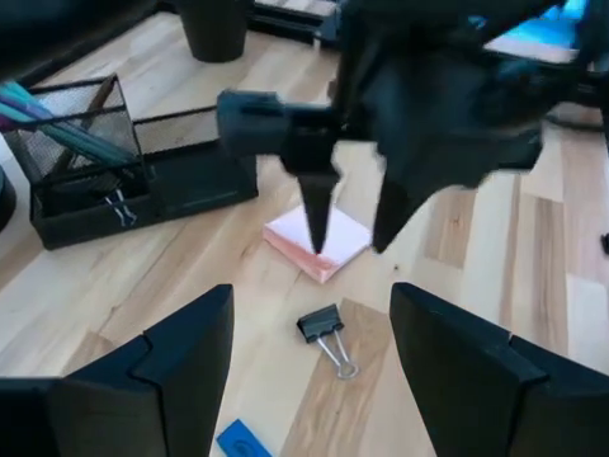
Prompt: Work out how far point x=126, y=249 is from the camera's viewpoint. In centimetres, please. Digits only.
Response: 36.4

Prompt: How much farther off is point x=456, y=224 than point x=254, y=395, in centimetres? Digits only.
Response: 13.2

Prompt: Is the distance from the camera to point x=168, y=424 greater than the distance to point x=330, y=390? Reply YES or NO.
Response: NO.

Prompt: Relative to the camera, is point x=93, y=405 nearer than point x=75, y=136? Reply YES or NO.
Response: YES.

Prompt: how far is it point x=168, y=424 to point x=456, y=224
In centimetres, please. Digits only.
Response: 40.2

